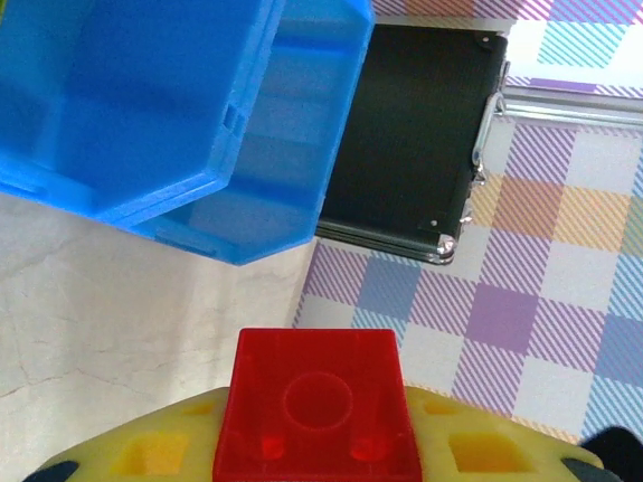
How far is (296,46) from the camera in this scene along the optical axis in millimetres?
381

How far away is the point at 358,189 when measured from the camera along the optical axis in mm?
496

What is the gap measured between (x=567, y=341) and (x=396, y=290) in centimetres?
24.6

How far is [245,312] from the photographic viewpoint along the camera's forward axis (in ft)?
1.73

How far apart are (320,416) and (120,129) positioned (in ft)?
0.67

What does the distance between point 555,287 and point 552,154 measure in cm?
20.3

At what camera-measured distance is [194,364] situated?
17.48 inches

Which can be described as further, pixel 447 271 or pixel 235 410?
pixel 447 271

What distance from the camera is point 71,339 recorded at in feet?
0.95

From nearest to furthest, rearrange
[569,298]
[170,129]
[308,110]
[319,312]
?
1. [170,129]
2. [308,110]
3. [569,298]
4. [319,312]

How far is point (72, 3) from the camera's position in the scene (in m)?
0.24

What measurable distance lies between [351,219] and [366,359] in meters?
0.41

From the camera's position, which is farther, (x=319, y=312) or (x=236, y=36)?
(x=319, y=312)

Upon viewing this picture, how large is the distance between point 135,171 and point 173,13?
0.09 m

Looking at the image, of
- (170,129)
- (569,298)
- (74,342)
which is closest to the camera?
(170,129)

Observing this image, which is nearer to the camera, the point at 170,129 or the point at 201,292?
the point at 170,129

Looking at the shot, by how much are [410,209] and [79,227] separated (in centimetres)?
31.9

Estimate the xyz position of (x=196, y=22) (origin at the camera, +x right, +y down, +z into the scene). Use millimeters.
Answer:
(-65, -112, 224)

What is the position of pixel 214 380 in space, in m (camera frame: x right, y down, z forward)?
(-0.122, 0.159, 0.493)

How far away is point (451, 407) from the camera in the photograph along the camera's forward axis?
0.08 meters

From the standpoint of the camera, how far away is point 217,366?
492mm

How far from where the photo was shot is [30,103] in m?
0.23

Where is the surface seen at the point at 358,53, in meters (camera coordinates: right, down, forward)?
(0.031, -0.157, 0.368)
